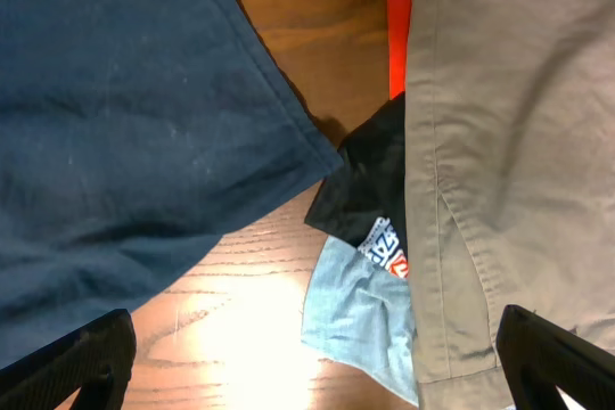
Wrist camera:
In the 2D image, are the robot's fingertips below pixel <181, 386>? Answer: no
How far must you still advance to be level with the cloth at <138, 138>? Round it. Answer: 20 cm
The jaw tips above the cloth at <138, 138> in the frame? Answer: no
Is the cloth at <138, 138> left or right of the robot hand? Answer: left
